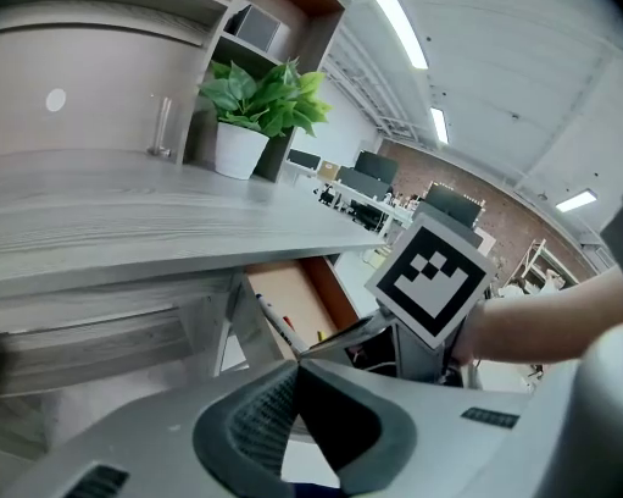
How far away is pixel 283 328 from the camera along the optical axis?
0.651 ft

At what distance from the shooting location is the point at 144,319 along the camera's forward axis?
1.226 feet

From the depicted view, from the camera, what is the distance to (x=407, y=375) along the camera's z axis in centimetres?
10.4

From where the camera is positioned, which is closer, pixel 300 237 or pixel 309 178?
pixel 300 237

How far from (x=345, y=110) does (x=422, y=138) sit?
2.083 meters

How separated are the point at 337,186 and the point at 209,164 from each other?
2369mm

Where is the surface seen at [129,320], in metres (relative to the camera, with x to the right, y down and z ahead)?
(-0.494, 0.188, 0.343)

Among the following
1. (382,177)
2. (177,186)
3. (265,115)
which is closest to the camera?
(177,186)

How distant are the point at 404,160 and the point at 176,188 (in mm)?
5561

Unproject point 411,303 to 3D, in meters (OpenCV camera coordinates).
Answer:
(0.064, 0.033, 0.107)

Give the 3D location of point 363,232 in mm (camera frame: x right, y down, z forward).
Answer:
(105, -34, 366)

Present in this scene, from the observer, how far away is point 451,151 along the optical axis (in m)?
3.734

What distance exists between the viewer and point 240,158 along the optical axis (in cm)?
32.3

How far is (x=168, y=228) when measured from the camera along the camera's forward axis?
0.109 meters

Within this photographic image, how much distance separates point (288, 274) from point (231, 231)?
207 mm

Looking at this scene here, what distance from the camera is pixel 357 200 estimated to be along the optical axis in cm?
245.1

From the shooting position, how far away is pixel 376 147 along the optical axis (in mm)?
4881

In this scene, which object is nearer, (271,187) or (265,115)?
(265,115)

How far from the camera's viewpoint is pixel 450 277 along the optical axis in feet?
0.321

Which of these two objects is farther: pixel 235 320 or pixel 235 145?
pixel 235 145

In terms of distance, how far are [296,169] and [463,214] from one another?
2.583 metres

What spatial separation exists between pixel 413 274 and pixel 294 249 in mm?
98

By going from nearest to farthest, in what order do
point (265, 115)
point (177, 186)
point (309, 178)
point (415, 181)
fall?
point (177, 186) < point (265, 115) < point (309, 178) < point (415, 181)
